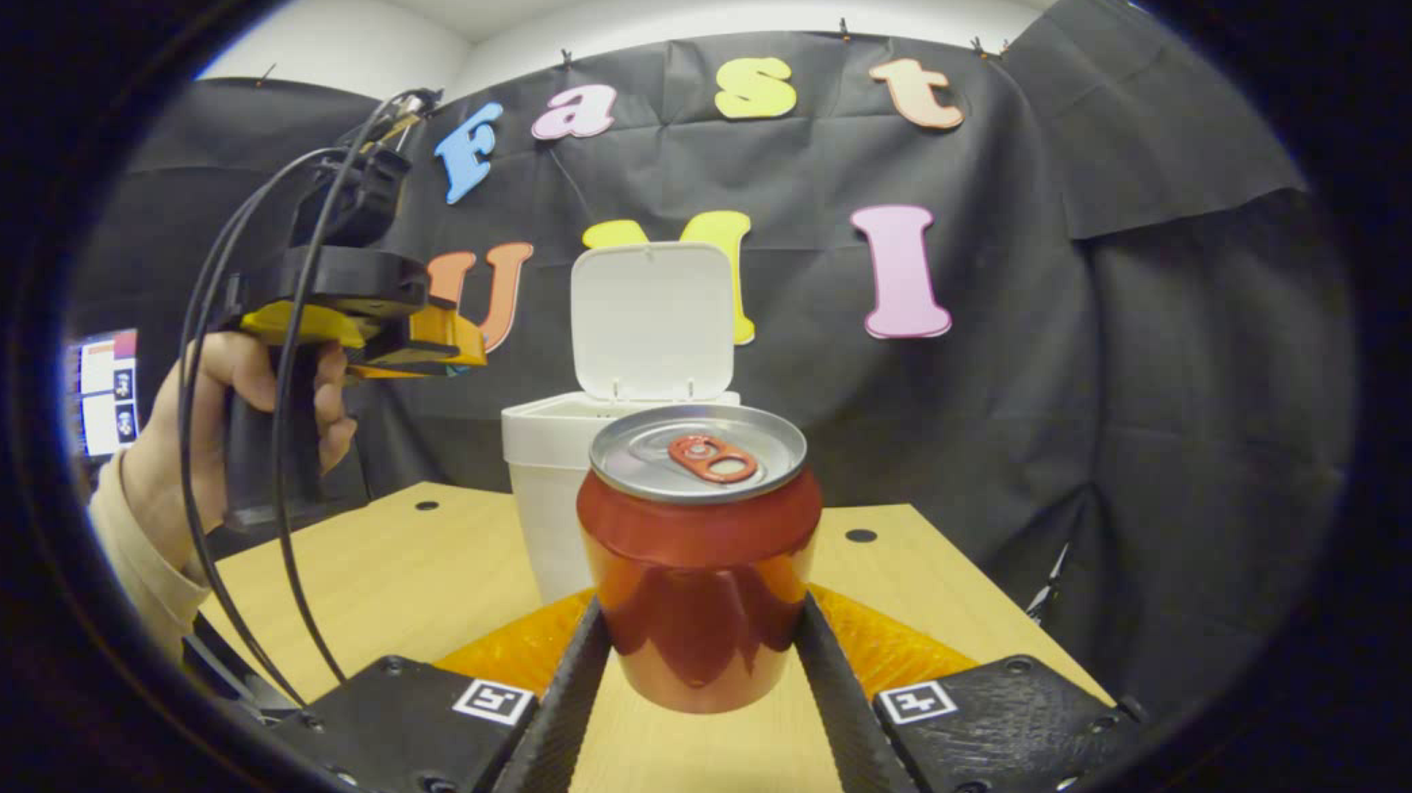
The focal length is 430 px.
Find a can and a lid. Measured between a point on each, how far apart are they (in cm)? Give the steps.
Can: pixel (701, 490), depth: about 8.7 cm
Lid: pixel (654, 290), depth: about 48.3 cm
Gap in the image plane: about 17.6 cm
Depth gap = 48.3 - 8.7 = 39.6 cm
Total distance = sqrt(gap in the image plane^2 + depth gap^2) = sqrt(17.6^2 + 39.6^2) = 43.3 cm
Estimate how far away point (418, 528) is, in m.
0.66
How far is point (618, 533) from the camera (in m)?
0.09
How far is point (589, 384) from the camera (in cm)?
51.3
